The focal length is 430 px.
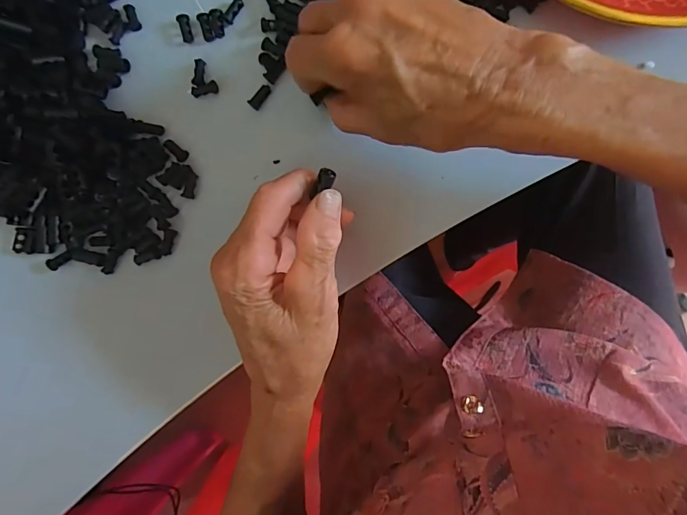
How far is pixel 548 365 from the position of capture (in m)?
0.380

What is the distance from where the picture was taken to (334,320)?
0.224 meters

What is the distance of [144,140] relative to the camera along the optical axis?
27.4cm

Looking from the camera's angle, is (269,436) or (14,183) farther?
(14,183)

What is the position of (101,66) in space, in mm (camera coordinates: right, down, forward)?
(-155, -123, 276)

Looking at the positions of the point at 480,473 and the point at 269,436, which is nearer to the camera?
the point at 480,473

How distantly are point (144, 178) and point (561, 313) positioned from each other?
0.379m

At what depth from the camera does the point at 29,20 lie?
267 mm

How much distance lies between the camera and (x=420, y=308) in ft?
1.536

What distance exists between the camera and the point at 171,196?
27.7cm

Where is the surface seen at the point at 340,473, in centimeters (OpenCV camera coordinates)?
(-0.1, 17.4, 36.2)

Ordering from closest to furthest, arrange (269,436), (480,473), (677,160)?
(677,160)
(480,473)
(269,436)

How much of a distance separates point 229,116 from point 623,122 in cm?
21.6

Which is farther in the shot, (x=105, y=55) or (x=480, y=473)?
(x=105, y=55)

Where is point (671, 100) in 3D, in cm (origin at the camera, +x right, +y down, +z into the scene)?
(13.1, -6.3, 16.2)

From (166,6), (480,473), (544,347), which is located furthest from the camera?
(544,347)

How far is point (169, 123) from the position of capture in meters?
0.276

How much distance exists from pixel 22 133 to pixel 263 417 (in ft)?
0.760

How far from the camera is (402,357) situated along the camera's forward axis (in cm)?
42.1

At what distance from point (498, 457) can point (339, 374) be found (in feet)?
0.788

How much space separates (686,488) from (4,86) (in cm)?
41.0

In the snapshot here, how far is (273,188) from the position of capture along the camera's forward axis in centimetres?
21.1

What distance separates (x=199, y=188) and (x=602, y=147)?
0.224 metres
